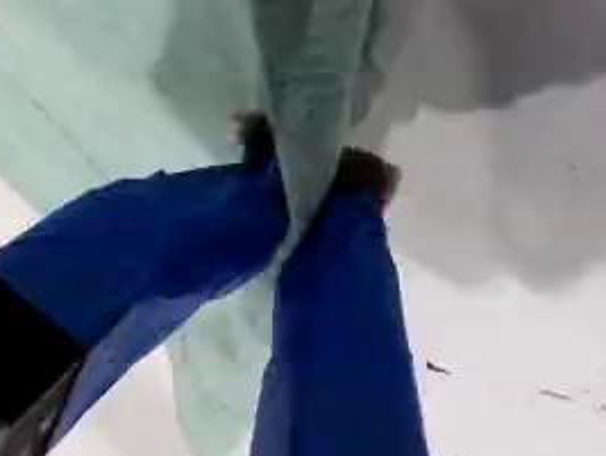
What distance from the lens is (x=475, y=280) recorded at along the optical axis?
184 millimetres

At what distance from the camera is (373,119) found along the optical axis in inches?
7.09

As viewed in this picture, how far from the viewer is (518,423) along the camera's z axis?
7.62 inches

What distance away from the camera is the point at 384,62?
0.17m
